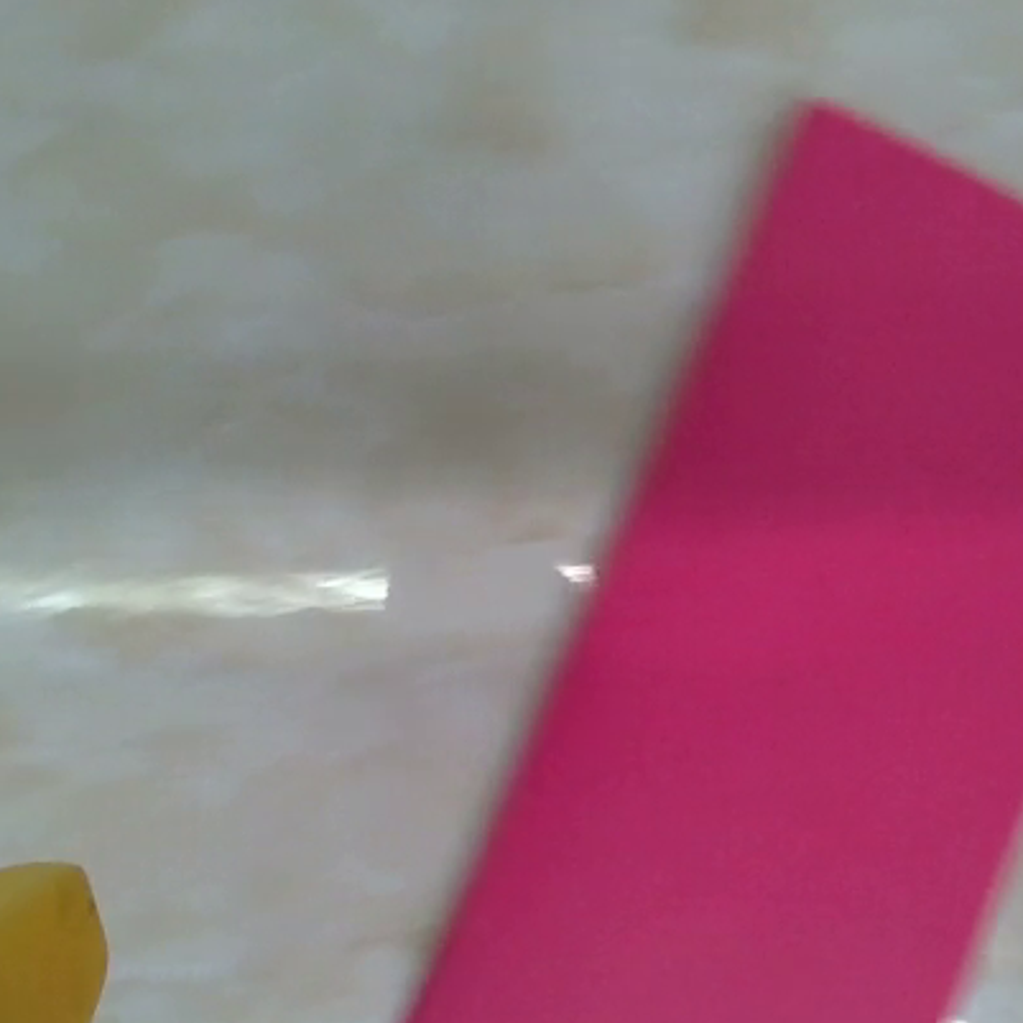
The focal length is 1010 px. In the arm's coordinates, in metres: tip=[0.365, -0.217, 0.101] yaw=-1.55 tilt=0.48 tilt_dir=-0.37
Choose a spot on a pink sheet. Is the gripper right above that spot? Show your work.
Pink sheet: at (707, 940)
Spot straight below the gripper: (505, 741)
Offset right in the picture ≈ 0.037 m
Offset up in the picture ≈ -0.038 m
Picture right, in the arm's axes = (cos(yaw), sin(yaw)) = (cos(-1.55), sin(-1.55)) = (0.021, -1.000)
Picture up, in the arm's axes = (-sin(yaw), cos(yaw)) = (1.000, 0.021)
Move = offset right × picture right + offset up × picture up = 0.037 × (0.021, -1.000) + (-0.038) × (1.000, 0.021) = (-0.037, -0.038) m
Target = tip + move = (0.365, -0.217) + (-0.037, -0.038) = (0.328, -0.255) m
Distance to move = √((-0.037)² + (-0.038)²) = 0.053 m
Lined up (within 0.02 m)? 0.053 ≥ 0.02, so no
